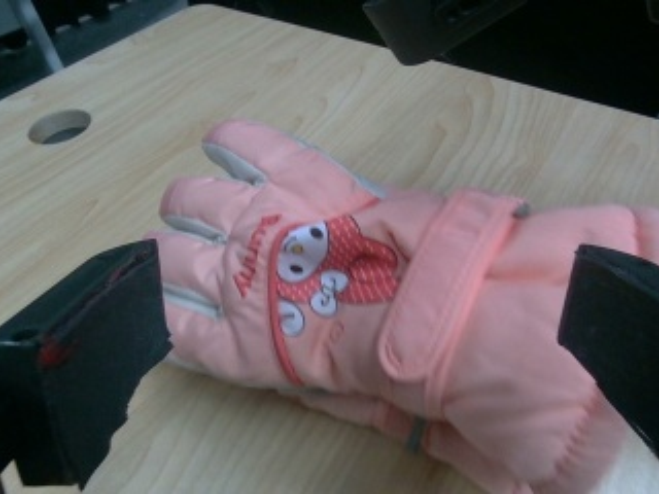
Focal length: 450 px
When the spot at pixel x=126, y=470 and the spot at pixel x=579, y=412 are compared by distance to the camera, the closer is the spot at pixel x=579, y=412.
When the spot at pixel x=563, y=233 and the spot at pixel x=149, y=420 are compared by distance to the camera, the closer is the spot at pixel x=563, y=233.
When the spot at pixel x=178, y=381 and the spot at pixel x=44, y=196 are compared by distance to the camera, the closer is the spot at pixel x=178, y=381.
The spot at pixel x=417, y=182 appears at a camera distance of 303 mm.
